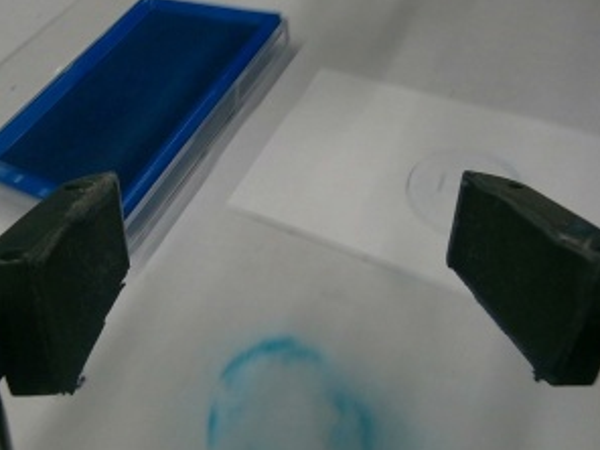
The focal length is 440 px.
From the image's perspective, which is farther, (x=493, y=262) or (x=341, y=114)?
(x=341, y=114)

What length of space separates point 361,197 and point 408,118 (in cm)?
4.5

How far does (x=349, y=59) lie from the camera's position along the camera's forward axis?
8.34 inches

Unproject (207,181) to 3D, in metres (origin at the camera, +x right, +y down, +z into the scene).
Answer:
(-0.037, -0.018, 0.176)

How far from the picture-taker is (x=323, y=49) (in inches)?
8.58

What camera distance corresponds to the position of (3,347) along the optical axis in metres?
0.066

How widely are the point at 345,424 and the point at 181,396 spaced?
0.049m

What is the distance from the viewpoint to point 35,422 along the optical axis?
0.127 meters

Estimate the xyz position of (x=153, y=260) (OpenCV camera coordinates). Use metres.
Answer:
(-0.054, 0.013, 0.157)

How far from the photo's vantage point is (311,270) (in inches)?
5.89

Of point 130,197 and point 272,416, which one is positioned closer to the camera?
point 272,416

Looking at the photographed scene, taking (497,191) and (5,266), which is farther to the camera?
(497,191)

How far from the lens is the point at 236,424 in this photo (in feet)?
0.404

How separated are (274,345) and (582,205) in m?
0.114

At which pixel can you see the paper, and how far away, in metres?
(373, 167), 0.173 metres

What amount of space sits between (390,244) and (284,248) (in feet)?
0.119

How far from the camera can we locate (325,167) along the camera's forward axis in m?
0.175

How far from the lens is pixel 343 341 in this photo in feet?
0.443
